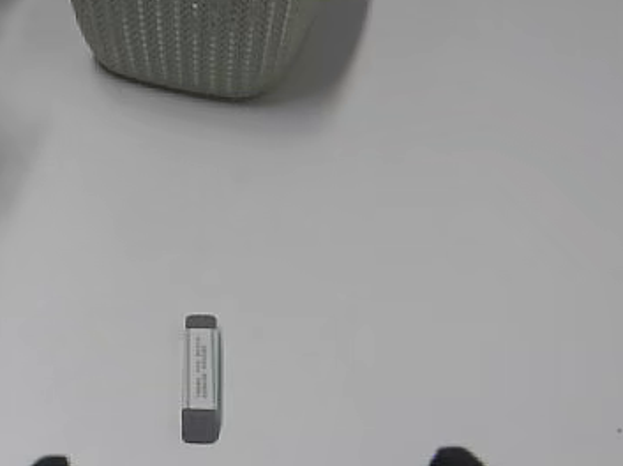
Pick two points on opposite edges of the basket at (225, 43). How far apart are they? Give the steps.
Physical span ≈ 13.5 cm
Edges: (78, 22), (311, 22)
Apparent span = 311 - 78 = 233 px
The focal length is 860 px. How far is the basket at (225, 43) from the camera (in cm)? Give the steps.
Distance from the camera = focal length × physical span / apparent span = 860 × 13.5 / 233 = 49.8 cm
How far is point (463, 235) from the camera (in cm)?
47.0
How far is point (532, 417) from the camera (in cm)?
40.2
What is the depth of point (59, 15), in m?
0.56
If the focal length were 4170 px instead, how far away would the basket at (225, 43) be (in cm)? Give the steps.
Distance from the camera = focal length × physical span / apparent span = 4170 × 13.5 / 233 = 241.6 cm
